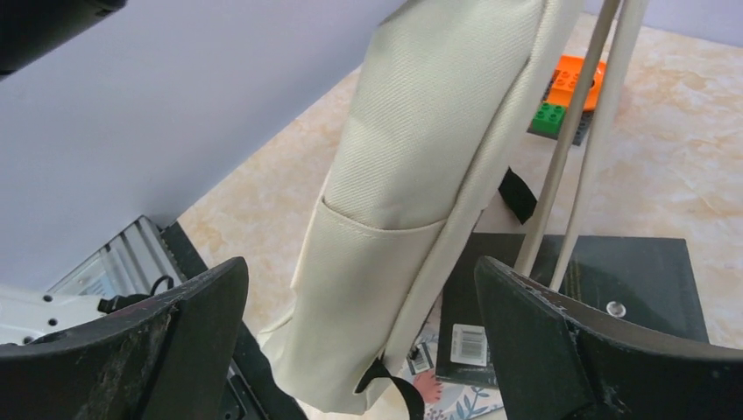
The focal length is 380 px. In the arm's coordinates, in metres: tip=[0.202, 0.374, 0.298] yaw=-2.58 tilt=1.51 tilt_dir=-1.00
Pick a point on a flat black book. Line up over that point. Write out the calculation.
Flat black book: pixel (632, 272)
Spot straight below the gripper: (367, 273)
Offset right in the picture ≈ 0.186 m
Offset up in the picture ≈ 0.086 m
Picture right, in the arm's axes = (cos(yaw), sin(yaw)) = (cos(-2.58), sin(-2.58)) = (-0.846, -0.533)
Picture up, in the arm's axes = (-sin(yaw), cos(yaw)) = (0.533, -0.846)
Move = offset right × picture right + offset up × picture up = 0.186 × (-0.846, -0.533) + 0.086 × (0.533, -0.846) = (-0.112, -0.172) m
Goal = tip + move = (0.202, 0.374) + (-0.112, -0.172) = (0.090, 0.202) m
Length of the move = √((-0.112)² + (-0.172)²) = 0.205 m
Lined up to begin with (within 0.02 m)? 0.205 ≥ 0.02, so no
